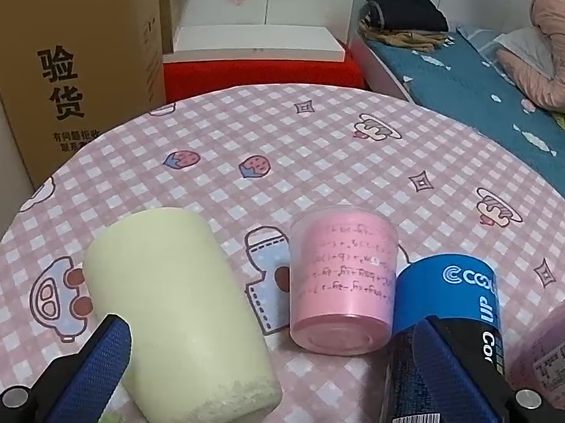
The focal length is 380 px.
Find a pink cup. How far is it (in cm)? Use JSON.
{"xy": [345, 250], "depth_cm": 20.0}
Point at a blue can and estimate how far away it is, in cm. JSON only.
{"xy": [452, 289], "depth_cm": 17.8}
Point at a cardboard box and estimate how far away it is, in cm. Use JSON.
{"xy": [72, 23], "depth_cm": 74.6}
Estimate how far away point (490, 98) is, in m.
1.120
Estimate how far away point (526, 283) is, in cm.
25.6
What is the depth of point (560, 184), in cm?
82.2
